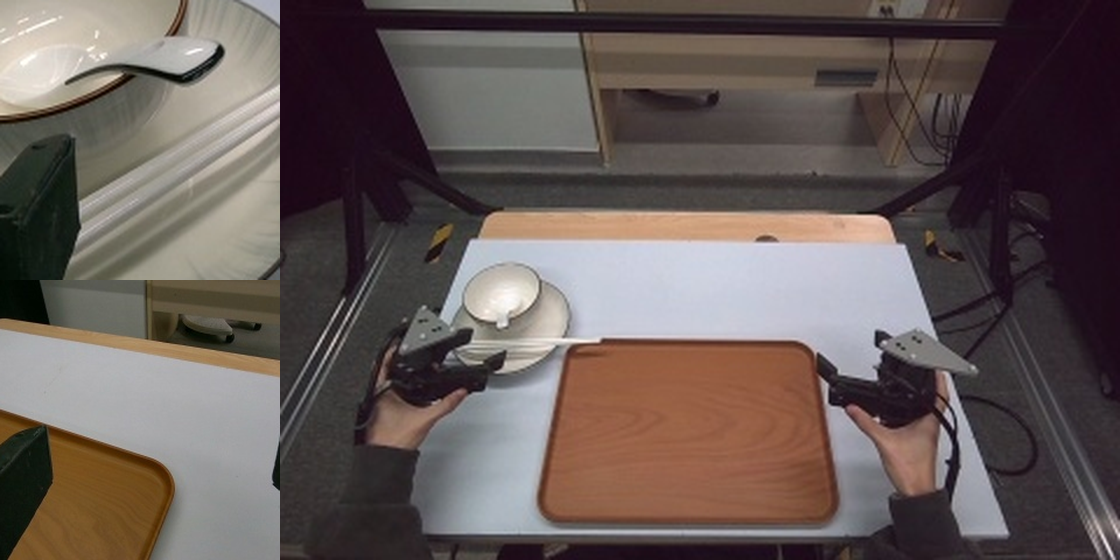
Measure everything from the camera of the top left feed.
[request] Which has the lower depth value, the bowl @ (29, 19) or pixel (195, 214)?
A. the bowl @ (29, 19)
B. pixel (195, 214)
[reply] B. pixel (195, 214)
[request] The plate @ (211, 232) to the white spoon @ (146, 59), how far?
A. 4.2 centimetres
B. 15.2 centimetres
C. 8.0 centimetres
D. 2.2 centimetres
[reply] C. 8.0 centimetres
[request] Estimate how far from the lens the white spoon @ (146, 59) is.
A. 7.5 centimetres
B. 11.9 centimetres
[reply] B. 11.9 centimetres
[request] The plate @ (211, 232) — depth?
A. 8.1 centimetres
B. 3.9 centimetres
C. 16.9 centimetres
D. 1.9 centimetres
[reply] C. 16.9 centimetres
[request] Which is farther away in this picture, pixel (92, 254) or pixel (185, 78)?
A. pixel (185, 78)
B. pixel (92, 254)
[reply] B. pixel (92, 254)
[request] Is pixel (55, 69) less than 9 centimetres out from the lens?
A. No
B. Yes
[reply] A. No
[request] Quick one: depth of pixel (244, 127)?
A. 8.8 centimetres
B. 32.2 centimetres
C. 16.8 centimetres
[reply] C. 16.8 centimetres
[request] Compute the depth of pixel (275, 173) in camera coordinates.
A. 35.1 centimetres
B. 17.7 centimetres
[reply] B. 17.7 centimetres
